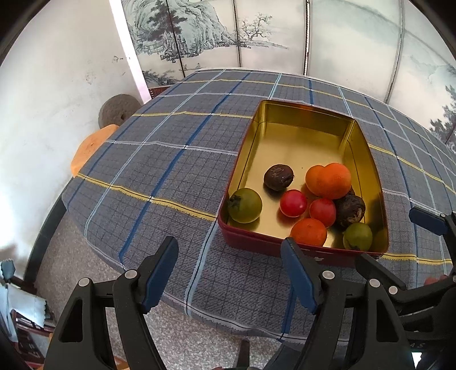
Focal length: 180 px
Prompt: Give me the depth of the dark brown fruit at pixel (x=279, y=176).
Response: Depth: 19.7 cm.

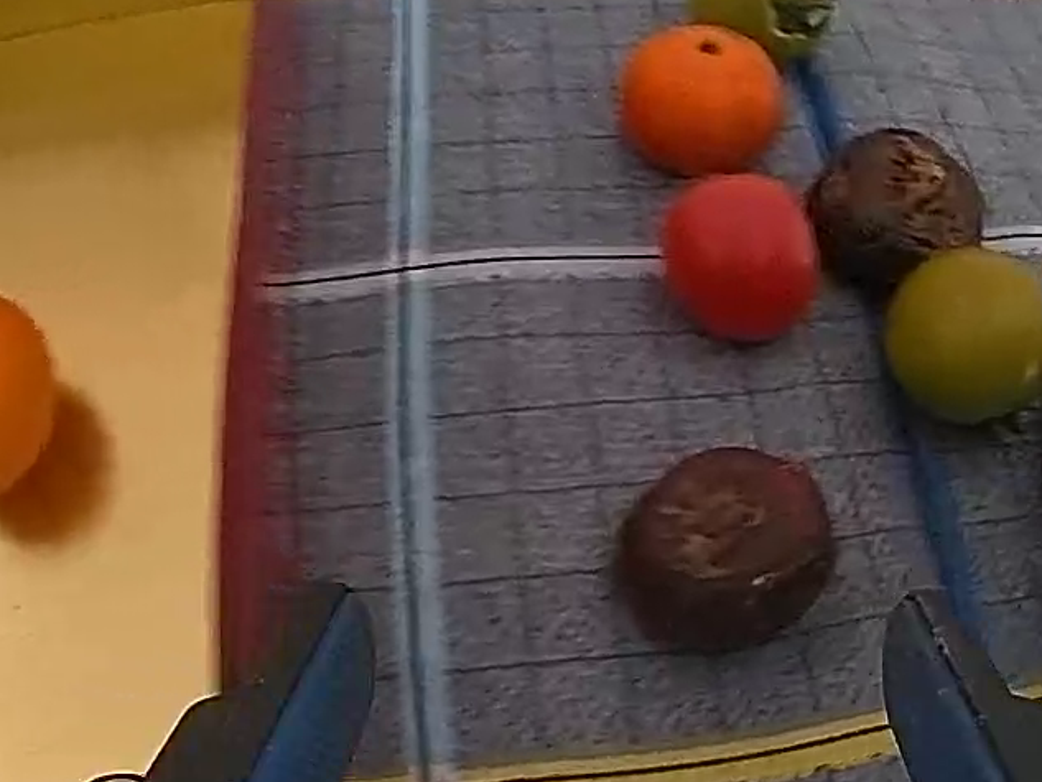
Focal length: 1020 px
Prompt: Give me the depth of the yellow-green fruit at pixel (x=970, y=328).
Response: Depth: 18.3 cm.

